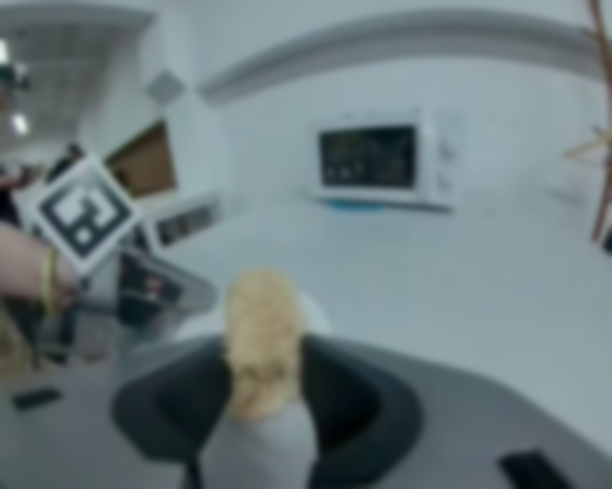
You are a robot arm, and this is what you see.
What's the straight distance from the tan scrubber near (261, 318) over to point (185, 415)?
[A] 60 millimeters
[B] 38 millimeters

[A] 60 millimeters

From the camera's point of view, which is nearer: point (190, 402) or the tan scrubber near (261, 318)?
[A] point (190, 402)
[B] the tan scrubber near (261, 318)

[A] point (190, 402)

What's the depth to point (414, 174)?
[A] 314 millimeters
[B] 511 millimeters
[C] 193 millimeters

[B] 511 millimeters

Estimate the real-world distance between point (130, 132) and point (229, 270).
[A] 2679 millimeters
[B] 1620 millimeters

[A] 2679 millimeters

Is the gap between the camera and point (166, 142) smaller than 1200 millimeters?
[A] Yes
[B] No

[B] No

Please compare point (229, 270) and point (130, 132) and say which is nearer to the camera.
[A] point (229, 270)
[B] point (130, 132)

[A] point (229, 270)

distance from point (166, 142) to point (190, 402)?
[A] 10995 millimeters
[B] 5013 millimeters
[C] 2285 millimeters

[C] 2285 millimeters

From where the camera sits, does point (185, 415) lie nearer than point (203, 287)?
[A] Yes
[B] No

[A] Yes

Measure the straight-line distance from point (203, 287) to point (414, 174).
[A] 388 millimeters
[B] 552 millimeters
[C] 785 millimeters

[B] 552 millimeters

